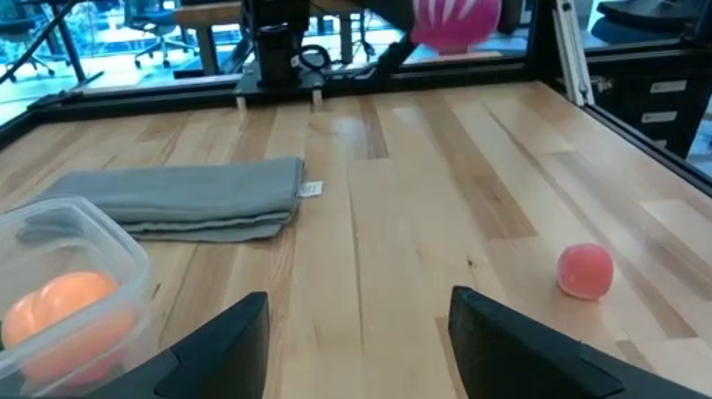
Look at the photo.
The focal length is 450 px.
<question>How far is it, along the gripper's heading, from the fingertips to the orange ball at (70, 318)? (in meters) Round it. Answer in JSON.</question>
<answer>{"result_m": 0.05}</answer>
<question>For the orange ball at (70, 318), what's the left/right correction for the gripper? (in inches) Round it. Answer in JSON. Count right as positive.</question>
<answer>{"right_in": -4}</answer>
